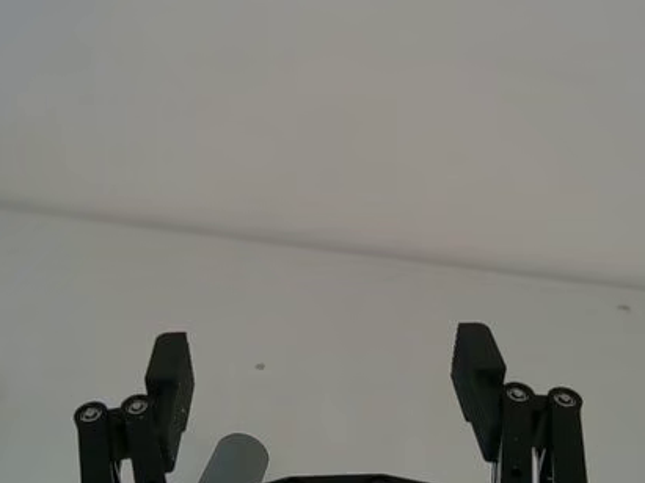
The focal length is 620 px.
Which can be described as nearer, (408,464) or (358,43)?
(408,464)

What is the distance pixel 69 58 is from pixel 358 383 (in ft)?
1.081

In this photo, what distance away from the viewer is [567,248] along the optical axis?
43.7cm

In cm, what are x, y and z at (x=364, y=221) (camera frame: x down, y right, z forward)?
(-1.4, 3.1, 46.7)

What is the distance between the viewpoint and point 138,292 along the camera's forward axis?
0.423m

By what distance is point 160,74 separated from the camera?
1.487 feet

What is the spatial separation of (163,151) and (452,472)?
0.328 m

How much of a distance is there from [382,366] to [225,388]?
0.090m

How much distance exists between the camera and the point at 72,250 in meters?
0.473

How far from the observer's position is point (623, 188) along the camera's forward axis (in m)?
0.410

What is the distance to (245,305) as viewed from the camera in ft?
1.345

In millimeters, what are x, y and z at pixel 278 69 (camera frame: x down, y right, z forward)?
(-118, -30, 428)

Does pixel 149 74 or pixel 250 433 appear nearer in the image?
pixel 250 433

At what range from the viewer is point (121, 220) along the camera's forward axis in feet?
1.729

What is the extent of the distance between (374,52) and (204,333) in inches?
8.29

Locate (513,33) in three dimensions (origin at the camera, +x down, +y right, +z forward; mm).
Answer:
(-125, 115, 380)

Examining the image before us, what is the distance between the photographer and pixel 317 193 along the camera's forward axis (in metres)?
0.468

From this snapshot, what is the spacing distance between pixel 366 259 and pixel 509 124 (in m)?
0.137

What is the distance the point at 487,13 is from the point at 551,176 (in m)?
0.115

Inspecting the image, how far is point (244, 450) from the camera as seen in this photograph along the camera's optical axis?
0.293 meters

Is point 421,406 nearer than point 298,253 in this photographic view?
Yes
